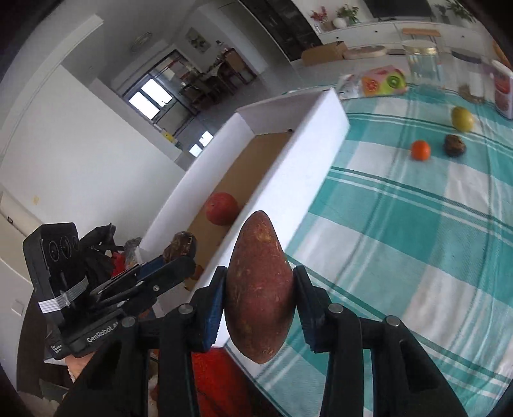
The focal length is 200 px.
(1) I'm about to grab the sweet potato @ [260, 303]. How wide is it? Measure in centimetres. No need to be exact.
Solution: 3 centimetres.
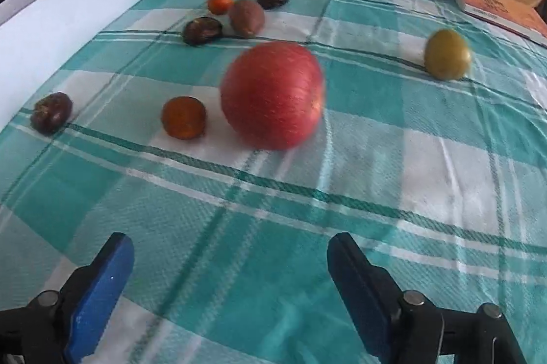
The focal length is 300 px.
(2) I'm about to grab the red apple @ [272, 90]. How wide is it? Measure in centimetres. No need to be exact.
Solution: 6 centimetres.
